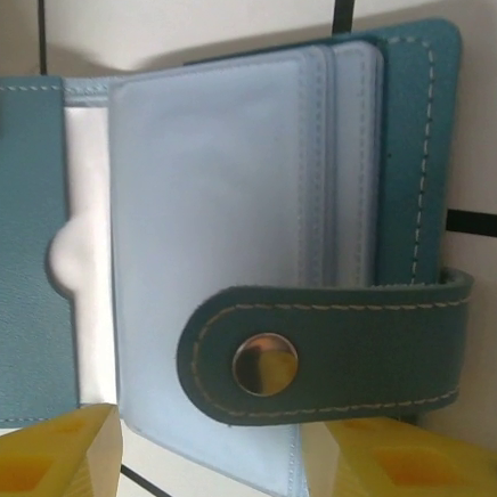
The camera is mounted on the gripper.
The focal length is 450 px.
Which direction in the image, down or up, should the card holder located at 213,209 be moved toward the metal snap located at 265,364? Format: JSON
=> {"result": "down"}
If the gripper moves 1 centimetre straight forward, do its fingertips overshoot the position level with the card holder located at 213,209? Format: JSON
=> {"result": false}
